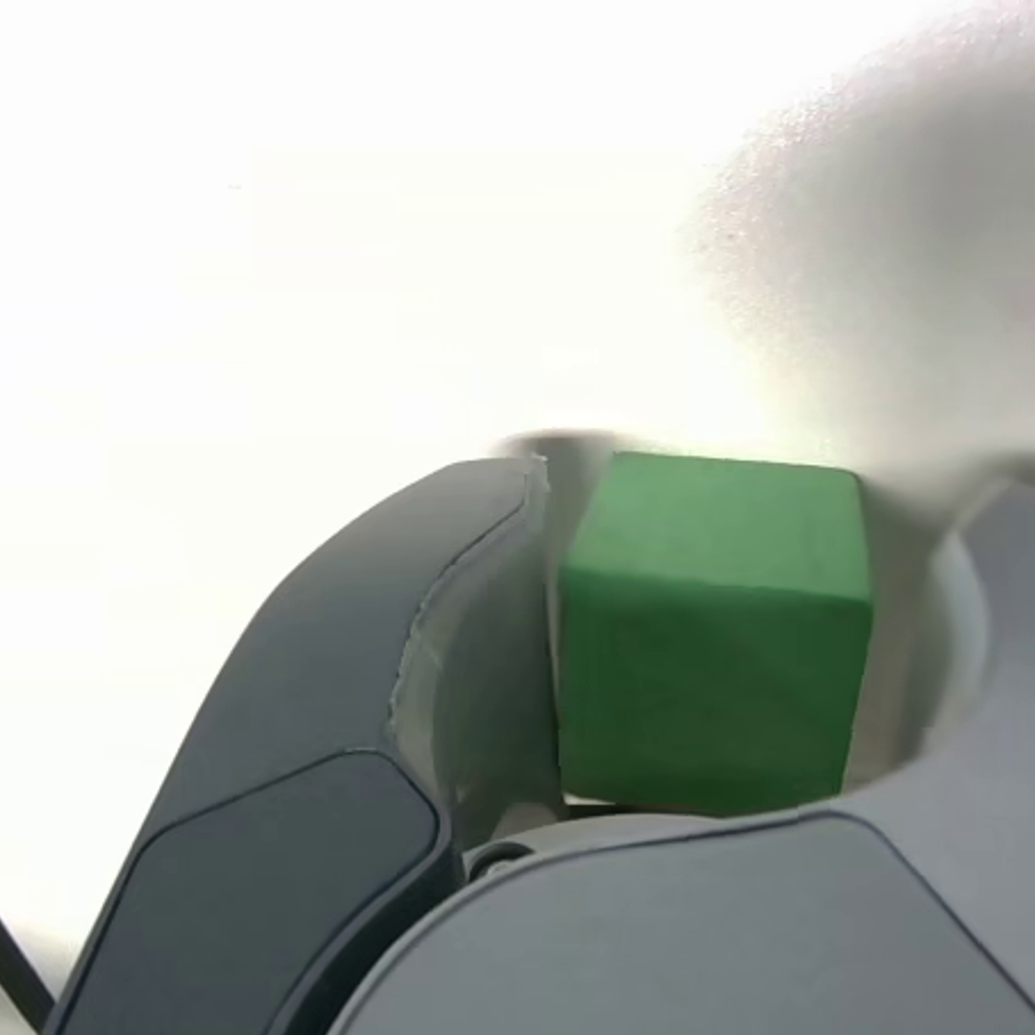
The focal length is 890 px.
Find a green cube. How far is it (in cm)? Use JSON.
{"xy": [716, 625], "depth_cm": 11.2}
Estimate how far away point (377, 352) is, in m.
0.151
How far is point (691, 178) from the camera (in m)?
0.127
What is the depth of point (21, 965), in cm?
27.9
